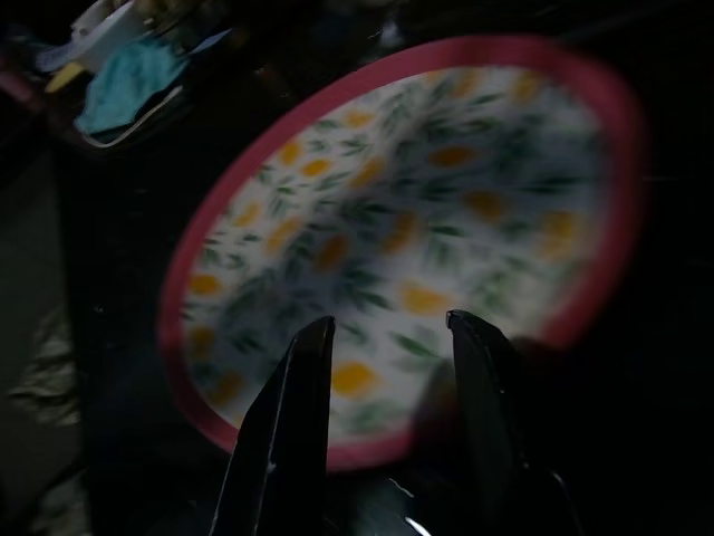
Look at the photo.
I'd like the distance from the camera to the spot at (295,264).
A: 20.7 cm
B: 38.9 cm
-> A
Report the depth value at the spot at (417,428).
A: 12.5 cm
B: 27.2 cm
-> A
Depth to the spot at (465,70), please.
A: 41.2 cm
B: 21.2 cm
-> B
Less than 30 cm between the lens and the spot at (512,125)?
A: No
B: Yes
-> B
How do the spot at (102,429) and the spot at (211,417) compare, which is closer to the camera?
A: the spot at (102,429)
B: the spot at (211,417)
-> B
